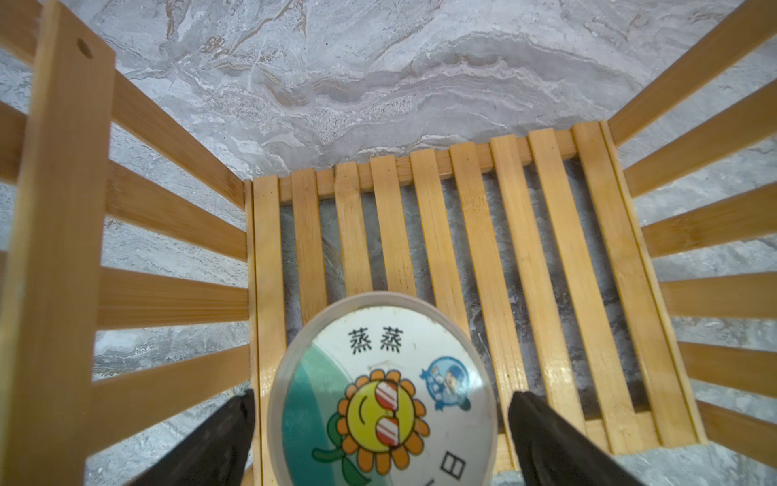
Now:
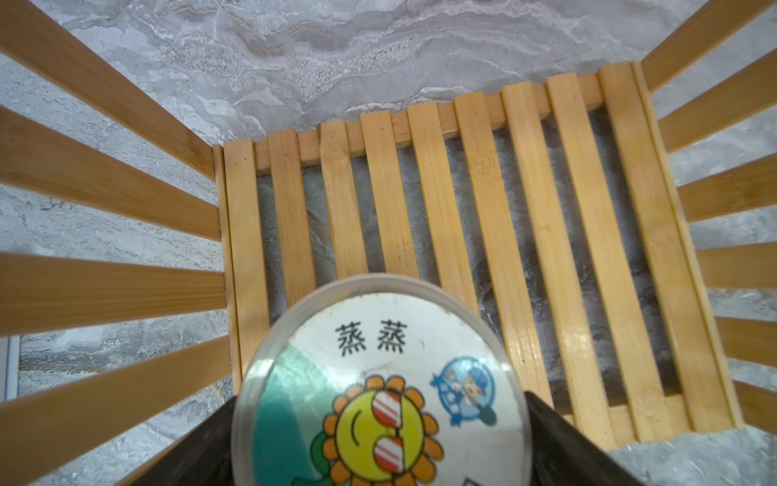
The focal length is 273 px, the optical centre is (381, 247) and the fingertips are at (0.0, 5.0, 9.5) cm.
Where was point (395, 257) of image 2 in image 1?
[396, 280]
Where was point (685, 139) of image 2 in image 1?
[649, 185]
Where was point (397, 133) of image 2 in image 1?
[401, 174]
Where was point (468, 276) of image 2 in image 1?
[460, 298]
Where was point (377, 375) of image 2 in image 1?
[379, 369]
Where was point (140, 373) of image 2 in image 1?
[172, 372]
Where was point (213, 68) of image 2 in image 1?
[246, 114]
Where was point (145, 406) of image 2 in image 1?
[171, 403]
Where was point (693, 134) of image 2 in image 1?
[655, 181]
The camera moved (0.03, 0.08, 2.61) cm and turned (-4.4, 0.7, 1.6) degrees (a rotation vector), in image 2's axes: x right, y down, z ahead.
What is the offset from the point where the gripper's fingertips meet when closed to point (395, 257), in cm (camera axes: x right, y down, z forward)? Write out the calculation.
Match in image 1: (396, 280)
Lens distortion: small
Without the rotation = (396, 280) rotated by (4.4, -0.7, -1.6) degrees = (393, 258)
Parallax in x = 393 - 395 = -2 px, too small to triangulate
Estimated depth ~ 16.2 cm
Right of the camera = (x - centre x) * depth / focal length = (395 - 381) * 16.2 / 273 = 0.8 cm
Down from the camera = (y - centre y) * depth / focal length = (257 - 247) * 16.2 / 273 = 0.6 cm
Offset = (right, down, depth) - fingertips = (0.8, 0.6, 16.2) - (0.0, 5.0, 9.5) = (0.8, -4.4, 6.7) cm
Between the fingers? no
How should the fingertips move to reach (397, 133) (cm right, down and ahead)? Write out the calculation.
Match in image 1: (401, 174)
Lens distortion: small, but non-square pixels can throw off triangulation
Estimated depth ~ 17.6 cm
Right of the camera ~ 1.0 cm
Down from the camera ~ -6.9 cm
Offset = (right, down, depth) - fingertips = (1.0, -6.9, 17.6) - (0.0, 5.0, 9.5) = (1.0, -11.9, 8.1) cm
Between the fingers? no
